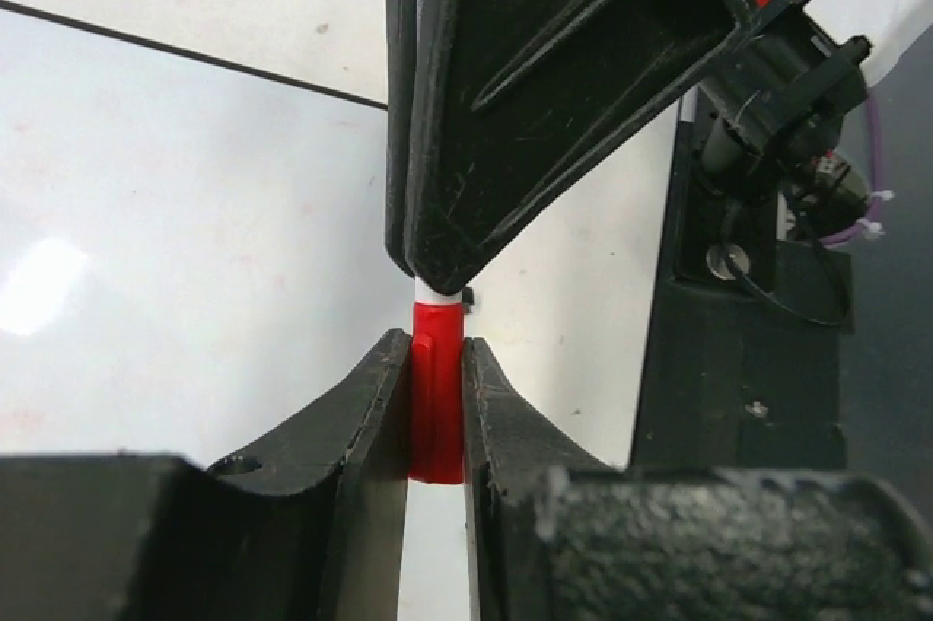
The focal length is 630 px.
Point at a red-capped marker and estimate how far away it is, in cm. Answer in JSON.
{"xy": [438, 467], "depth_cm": 13.3}
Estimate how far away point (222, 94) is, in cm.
39.1
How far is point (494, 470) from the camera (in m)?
0.074
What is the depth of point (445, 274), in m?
0.126
